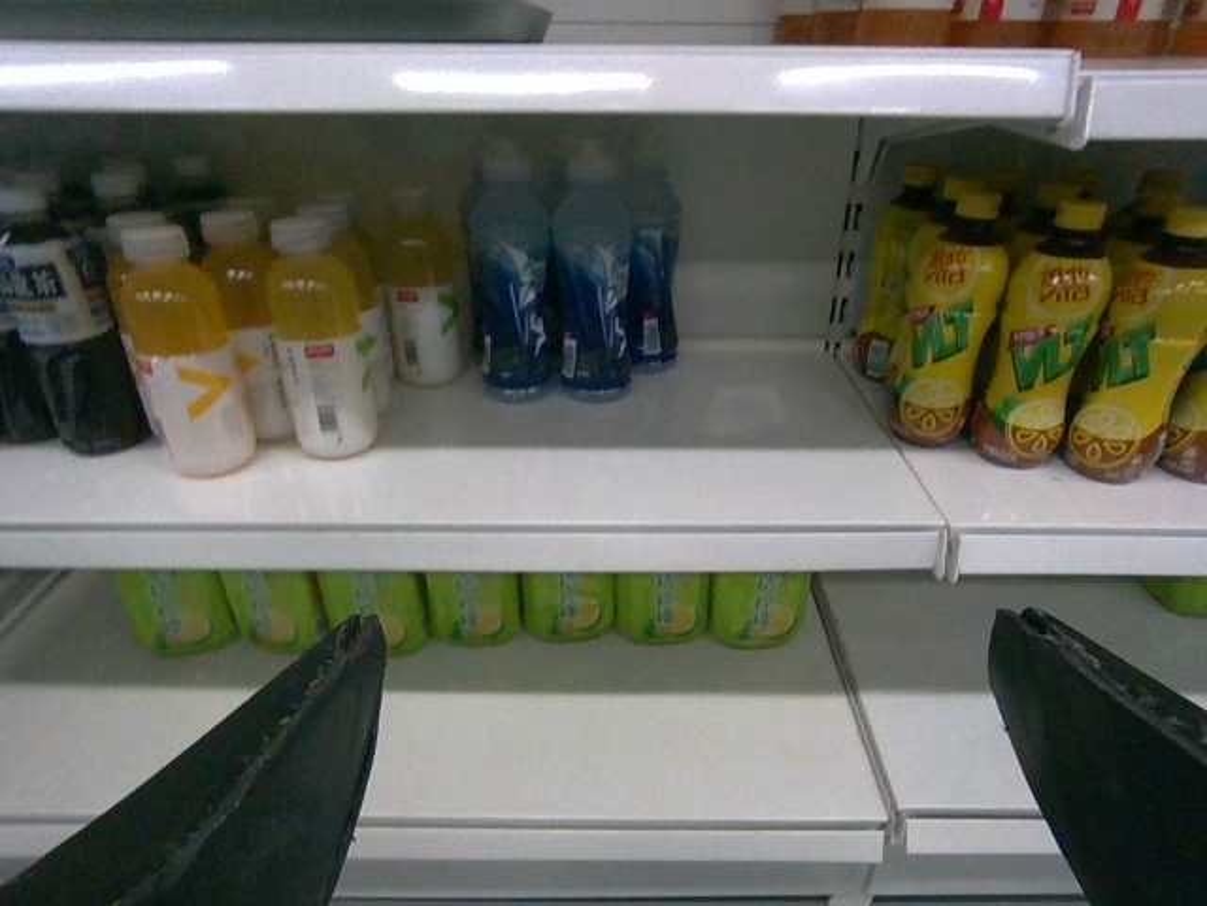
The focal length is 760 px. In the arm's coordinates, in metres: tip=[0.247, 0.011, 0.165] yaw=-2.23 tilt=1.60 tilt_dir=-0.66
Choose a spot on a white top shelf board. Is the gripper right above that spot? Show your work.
White top shelf board: pixel (165, 76)
Going straight down, the gripper lands: below the image
Gap right in the image ≈ -0.250 m
Gap up in the image ≈ 0.358 m
Image right, in the arm's axes = (cos(yaw), sin(yaw)) = (cos(-2.23), sin(-2.23)) = (-0.612, -0.790)
Image up, in the arm's axes = (-sin(yaw), cos(yaw)) = (0.790, -0.612)
Move = gap right × image right + gap up × image up = -0.250 × (-0.612, -0.790) + 0.358 × (0.790, -0.612) = (0.436, -0.022) m
New position = tip + move = (0.247, 0.011) + (0.436, -0.022) = (0.683, -0.011) m
Distance to move = √(0.436² + (-0.022)²) = 0.437 m
Lined up (within 0.02 m)? 0.437 ≥ 0.02, so no
